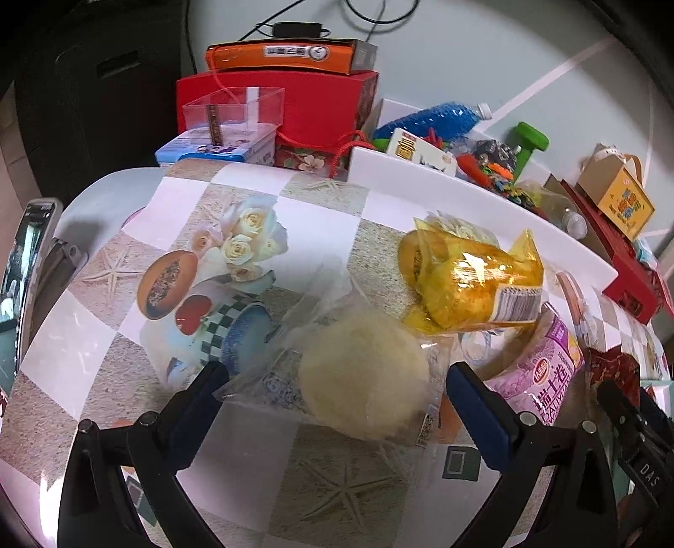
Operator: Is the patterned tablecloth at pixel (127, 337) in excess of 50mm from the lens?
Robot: yes
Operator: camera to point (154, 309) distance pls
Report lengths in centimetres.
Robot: about 13.1cm
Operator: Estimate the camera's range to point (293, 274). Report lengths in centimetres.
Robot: about 15.6cm
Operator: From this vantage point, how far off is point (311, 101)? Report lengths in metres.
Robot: about 0.271m
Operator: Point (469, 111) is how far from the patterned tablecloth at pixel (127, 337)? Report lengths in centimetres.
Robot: about 51.8cm
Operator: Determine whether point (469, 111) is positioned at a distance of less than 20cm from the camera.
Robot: no
